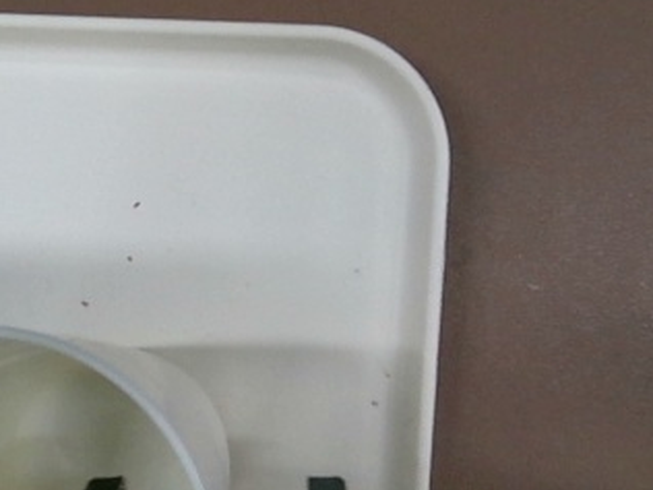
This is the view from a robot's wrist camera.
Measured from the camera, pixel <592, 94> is 21 cm away.
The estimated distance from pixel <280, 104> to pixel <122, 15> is 5 cm.
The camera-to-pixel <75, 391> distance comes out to 20 cm.
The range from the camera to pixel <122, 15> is 21 cm.
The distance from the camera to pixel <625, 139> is 21 cm.
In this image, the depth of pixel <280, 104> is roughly 20 cm.
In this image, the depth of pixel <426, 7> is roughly 21 cm.
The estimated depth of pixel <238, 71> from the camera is 21 cm.
